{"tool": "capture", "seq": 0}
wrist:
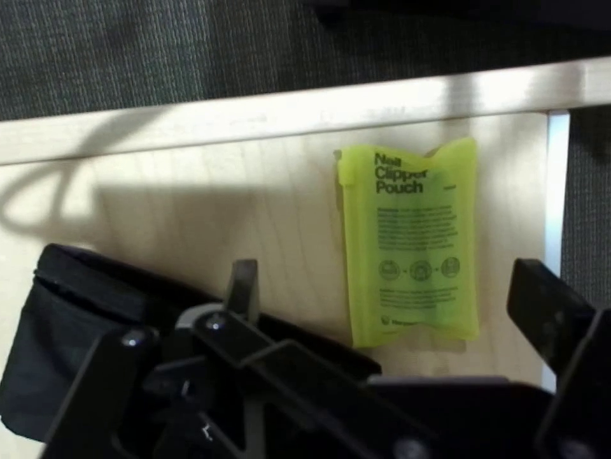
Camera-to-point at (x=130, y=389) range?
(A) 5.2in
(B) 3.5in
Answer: B
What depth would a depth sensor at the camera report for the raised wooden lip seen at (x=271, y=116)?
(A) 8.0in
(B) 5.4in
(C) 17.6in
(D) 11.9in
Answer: A
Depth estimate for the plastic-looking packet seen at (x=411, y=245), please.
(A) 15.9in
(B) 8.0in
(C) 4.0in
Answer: B
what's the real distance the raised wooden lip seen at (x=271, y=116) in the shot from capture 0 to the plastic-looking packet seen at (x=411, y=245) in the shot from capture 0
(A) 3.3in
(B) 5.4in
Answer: A
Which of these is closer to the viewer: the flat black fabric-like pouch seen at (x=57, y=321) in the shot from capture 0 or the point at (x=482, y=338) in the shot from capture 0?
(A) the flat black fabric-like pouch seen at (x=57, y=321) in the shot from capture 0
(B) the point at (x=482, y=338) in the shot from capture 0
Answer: A
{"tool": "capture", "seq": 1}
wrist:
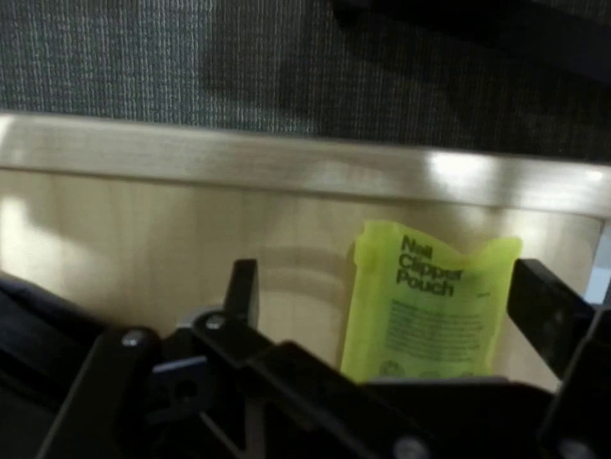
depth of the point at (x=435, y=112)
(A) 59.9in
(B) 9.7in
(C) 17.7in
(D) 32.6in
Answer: D
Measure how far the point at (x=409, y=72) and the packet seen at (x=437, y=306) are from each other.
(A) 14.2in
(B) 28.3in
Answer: B
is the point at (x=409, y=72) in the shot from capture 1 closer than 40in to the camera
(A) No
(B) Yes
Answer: B
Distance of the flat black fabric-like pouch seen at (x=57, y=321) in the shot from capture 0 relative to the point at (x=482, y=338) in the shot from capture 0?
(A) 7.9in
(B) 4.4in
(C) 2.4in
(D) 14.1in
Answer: A
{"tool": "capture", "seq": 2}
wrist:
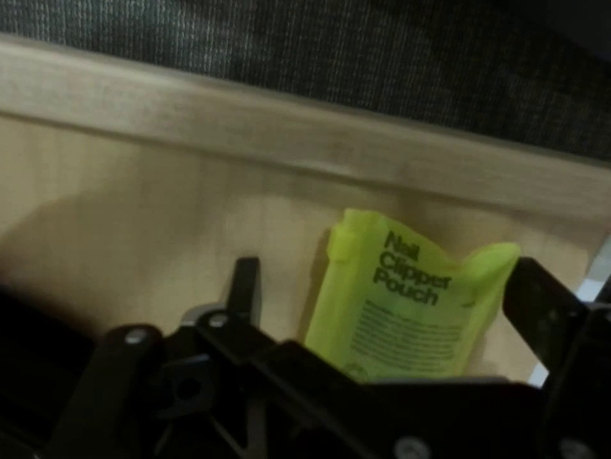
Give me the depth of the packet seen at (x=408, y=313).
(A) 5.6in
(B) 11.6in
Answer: A
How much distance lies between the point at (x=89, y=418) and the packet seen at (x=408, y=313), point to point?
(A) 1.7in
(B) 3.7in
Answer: B
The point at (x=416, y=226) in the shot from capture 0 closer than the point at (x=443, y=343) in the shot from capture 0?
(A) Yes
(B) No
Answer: A
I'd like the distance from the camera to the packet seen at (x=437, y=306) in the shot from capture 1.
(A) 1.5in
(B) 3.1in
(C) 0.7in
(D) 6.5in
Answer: D
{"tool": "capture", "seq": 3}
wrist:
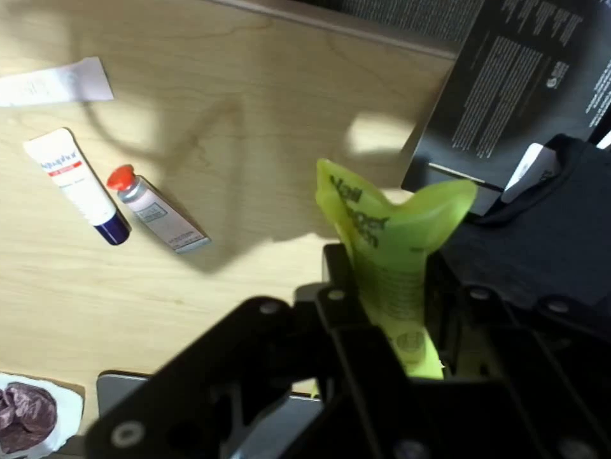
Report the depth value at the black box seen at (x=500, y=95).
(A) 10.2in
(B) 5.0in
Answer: A
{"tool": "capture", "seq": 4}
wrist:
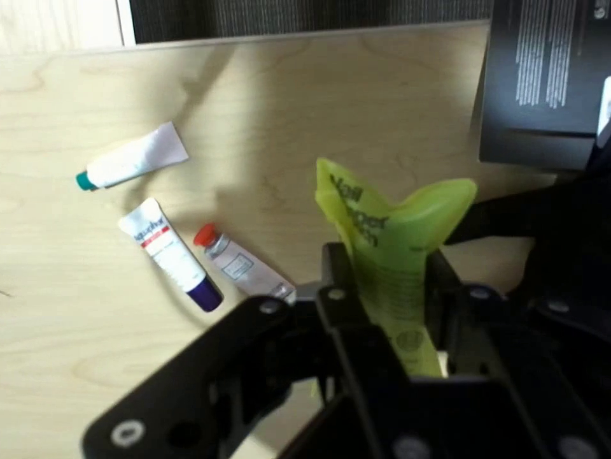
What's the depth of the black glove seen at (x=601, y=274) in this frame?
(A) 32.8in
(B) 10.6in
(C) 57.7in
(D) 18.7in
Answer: B
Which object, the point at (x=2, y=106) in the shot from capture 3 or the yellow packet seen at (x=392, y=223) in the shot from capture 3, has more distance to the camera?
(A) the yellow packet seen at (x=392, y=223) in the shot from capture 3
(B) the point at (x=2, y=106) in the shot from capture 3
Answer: B
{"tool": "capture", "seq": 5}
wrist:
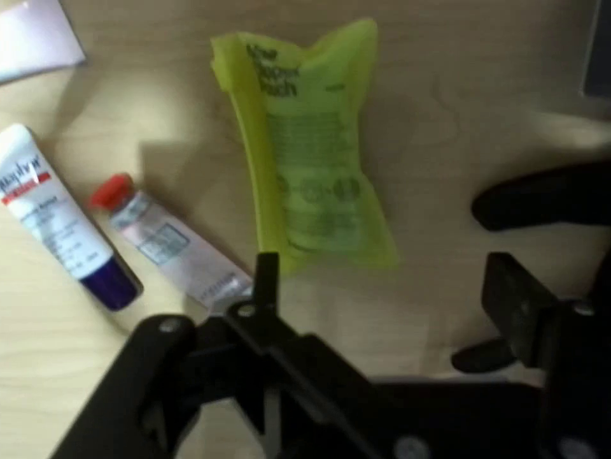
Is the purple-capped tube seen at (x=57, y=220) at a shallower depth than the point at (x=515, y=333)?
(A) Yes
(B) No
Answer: B
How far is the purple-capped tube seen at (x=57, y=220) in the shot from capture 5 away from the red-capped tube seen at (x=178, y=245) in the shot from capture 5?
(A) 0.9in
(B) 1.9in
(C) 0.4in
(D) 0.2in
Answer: B
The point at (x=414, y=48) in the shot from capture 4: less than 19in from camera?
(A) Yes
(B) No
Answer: A
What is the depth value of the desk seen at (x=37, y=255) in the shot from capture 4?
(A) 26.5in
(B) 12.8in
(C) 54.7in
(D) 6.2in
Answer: B
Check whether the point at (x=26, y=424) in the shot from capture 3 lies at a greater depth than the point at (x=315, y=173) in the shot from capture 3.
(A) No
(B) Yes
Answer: B
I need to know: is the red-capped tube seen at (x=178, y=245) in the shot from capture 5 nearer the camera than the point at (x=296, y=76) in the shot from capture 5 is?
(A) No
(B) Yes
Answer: A
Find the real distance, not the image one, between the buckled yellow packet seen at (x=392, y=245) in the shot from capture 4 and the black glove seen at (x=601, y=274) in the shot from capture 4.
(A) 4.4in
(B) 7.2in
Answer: B
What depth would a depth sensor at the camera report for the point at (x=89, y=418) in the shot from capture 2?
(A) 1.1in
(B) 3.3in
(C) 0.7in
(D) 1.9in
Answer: B
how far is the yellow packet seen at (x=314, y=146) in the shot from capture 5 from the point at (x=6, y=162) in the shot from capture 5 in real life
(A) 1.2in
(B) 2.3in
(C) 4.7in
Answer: C
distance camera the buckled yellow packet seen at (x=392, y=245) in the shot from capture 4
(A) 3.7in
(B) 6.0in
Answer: B
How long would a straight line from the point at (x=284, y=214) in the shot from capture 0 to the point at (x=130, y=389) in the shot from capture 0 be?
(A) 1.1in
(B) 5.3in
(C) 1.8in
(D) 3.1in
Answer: B
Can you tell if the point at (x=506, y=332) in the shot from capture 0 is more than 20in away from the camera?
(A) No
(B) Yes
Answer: A
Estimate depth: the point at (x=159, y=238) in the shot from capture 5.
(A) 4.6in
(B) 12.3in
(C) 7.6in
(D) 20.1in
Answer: C
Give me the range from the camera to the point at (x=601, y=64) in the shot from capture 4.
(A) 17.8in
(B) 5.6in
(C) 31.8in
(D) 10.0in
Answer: D
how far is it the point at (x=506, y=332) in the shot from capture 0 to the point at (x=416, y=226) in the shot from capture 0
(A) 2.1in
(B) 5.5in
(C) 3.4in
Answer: C
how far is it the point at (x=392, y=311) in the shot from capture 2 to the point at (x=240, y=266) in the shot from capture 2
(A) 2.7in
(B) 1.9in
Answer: B
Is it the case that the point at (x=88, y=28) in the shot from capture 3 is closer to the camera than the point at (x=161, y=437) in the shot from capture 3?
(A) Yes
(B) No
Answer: B
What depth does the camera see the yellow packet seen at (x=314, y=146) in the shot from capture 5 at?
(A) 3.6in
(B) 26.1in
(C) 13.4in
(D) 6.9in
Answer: D
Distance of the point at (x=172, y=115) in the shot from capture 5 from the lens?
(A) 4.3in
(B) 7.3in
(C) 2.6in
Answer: B
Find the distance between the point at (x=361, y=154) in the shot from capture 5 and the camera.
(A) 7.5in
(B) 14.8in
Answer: A
